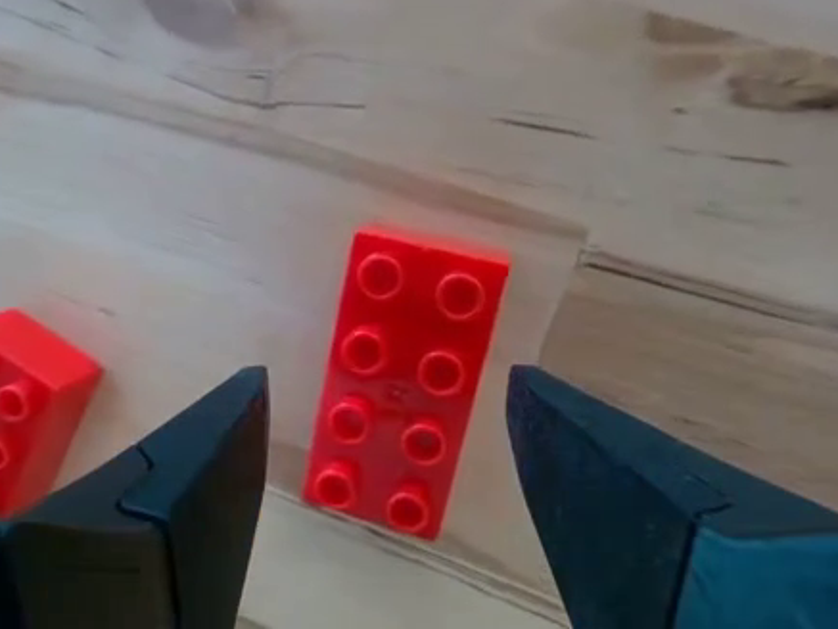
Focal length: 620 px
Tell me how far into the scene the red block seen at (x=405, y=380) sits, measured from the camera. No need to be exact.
approx. 5 inches
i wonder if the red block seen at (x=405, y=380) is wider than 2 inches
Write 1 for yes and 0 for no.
0
